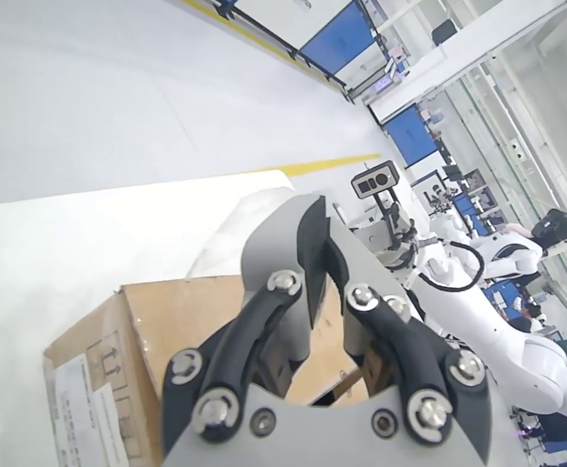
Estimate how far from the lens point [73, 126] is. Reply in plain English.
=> In this image, the depth of point [73, 126] is roughly 3.8 feet.
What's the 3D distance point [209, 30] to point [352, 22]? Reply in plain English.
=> The vector from point [209, 30] to point [352, 22] has a length of 8.3 feet.
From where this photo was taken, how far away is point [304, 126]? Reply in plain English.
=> The camera is separated from point [304, 126] by 10.3 feet.
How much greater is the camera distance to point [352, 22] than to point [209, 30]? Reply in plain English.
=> Relative to point [209, 30], point [352, 22] is further back by 4.8 feet.
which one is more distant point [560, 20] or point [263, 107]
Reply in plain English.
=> For point [560, 20] versus point [263, 107], the deeper object is point [560, 20].
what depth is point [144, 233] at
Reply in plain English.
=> The z-distance from the camera to point [144, 233] is 1.3 feet.
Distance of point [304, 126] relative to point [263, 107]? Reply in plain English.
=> distance from point [263, 107] to point [304, 126] is roughly 2.3 feet
